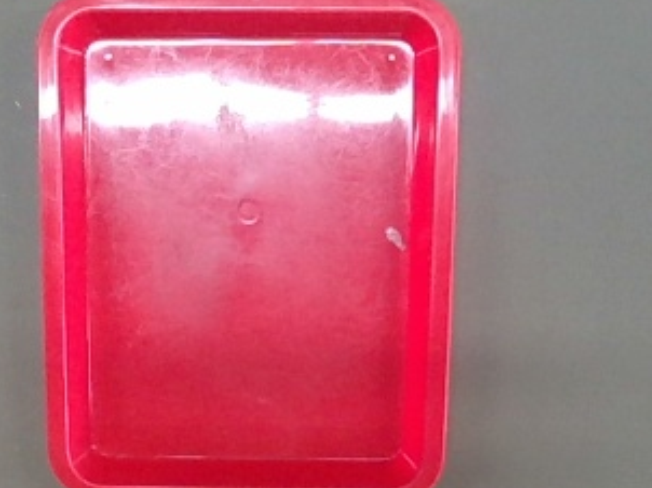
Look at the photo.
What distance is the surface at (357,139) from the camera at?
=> 56.4 centimeters.
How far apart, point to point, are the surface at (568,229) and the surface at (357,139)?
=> 15.5 centimeters.
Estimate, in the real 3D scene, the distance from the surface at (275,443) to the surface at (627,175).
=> 29.8 centimeters.
